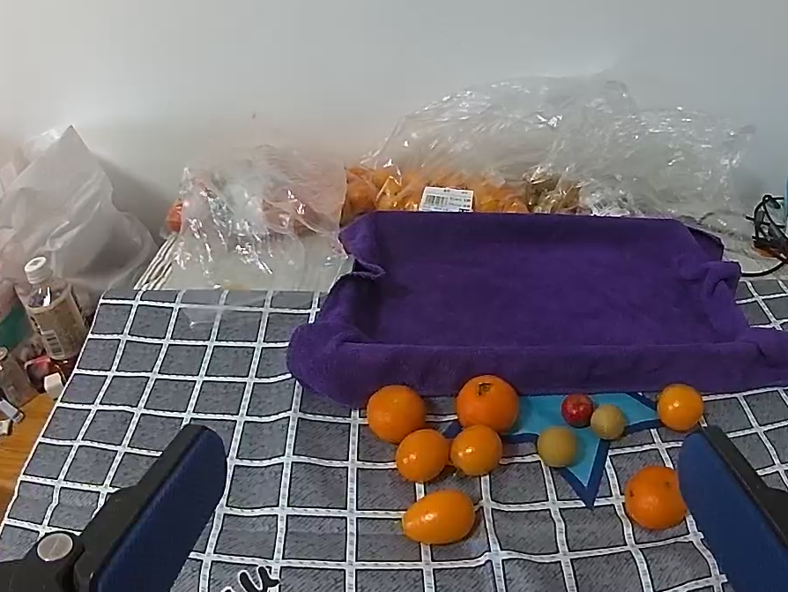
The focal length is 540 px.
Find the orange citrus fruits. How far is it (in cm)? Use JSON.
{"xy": [486, 401], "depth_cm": 34.5}
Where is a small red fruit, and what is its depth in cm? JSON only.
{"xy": [578, 408], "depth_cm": 35.8}
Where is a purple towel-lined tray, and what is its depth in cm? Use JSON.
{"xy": [534, 298], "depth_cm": 48.1}
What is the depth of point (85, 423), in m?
0.334
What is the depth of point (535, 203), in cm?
60.5
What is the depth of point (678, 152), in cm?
59.7
